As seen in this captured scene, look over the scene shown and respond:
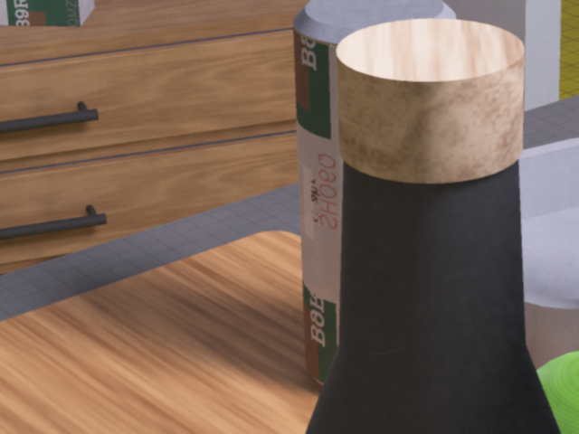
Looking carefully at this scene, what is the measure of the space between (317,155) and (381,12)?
5.1 centimetres

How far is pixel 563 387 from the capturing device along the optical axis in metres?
0.540

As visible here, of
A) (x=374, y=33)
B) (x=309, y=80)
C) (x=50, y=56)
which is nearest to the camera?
(x=374, y=33)

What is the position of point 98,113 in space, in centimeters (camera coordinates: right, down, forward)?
(-18.0, -9.7, 187.2)

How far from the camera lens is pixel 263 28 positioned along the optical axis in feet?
6.354

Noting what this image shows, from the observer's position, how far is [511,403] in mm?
331

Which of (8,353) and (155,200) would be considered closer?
(8,353)

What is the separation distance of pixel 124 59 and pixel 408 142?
160.1cm

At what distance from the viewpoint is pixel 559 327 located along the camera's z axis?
0.678 meters

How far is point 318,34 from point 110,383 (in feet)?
0.501

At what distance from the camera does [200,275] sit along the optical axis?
777 millimetres

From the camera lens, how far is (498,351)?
32.8cm

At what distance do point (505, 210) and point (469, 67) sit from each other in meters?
0.025

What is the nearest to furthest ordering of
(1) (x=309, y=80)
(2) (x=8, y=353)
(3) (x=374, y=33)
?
(3) (x=374, y=33), (1) (x=309, y=80), (2) (x=8, y=353)

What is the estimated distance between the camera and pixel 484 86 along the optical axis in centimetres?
30.8

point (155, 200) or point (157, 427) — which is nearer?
point (157, 427)

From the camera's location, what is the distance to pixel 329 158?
0.646 meters

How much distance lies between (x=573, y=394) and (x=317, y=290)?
0.501 feet

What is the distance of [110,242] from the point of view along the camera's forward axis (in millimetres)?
809

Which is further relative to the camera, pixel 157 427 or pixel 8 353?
pixel 8 353

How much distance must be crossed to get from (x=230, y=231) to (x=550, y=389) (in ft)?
0.958

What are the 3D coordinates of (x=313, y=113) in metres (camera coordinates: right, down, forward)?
(0.008, -0.033, 0.644)

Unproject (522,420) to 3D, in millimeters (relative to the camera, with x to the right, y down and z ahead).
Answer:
(39, 34, 333)
